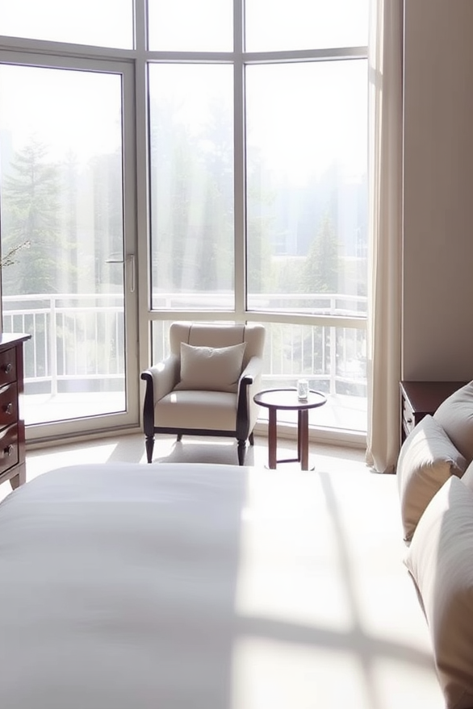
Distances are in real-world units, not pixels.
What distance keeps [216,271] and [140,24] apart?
174 centimetres

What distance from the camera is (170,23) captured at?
17.8 ft

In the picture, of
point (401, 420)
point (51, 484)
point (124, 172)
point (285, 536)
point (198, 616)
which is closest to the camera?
point (198, 616)

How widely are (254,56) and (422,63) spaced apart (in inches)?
54.3

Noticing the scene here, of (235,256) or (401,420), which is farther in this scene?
(235,256)

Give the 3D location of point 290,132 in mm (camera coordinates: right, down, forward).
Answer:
(360, -1499, 5411)

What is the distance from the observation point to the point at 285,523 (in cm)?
248

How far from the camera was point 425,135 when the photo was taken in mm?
4460

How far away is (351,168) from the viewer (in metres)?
5.27

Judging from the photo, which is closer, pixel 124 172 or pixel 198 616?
pixel 198 616

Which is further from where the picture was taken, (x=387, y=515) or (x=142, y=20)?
(x=142, y=20)

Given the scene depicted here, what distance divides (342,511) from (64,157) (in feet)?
11.7

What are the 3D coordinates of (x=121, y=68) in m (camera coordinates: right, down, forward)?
(-0.77, -1.92, 5.41)

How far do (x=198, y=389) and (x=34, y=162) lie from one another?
1.80 meters

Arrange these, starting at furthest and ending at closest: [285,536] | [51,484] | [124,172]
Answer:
[124,172]
[51,484]
[285,536]

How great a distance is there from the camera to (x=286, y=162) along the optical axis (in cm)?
544

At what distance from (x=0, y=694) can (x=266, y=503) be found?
3.70ft

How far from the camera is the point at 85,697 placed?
165cm

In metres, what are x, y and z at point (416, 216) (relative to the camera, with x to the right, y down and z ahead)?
(1.02, -0.78, 4.54)

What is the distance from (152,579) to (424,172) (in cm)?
312

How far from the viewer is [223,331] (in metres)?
5.25

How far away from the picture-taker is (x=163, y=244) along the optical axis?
569cm

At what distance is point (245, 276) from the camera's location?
223 inches
